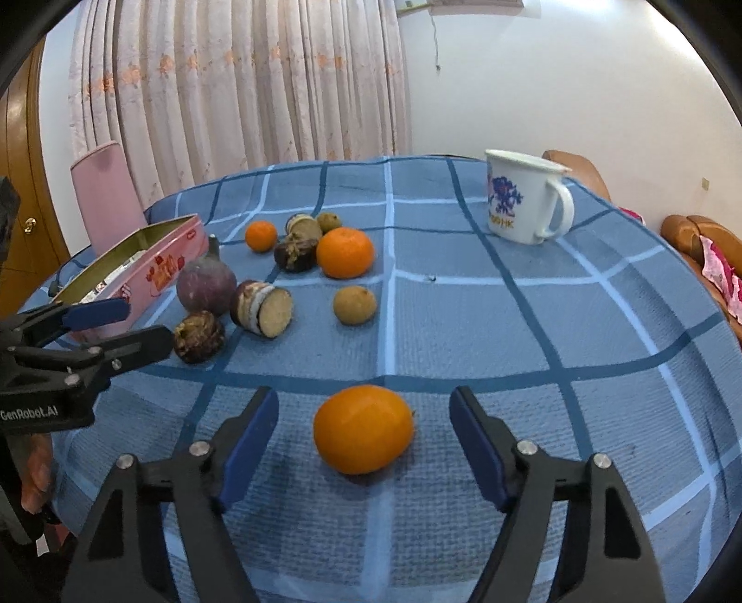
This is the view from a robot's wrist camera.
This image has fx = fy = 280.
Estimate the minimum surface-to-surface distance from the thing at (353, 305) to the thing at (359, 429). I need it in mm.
approx. 72 mm
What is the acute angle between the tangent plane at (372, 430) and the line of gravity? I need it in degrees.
approx. 61°
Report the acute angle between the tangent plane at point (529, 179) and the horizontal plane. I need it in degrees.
approx. 86°
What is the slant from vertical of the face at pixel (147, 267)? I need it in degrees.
approx. 5°
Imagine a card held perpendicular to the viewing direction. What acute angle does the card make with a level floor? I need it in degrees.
approx. 54°
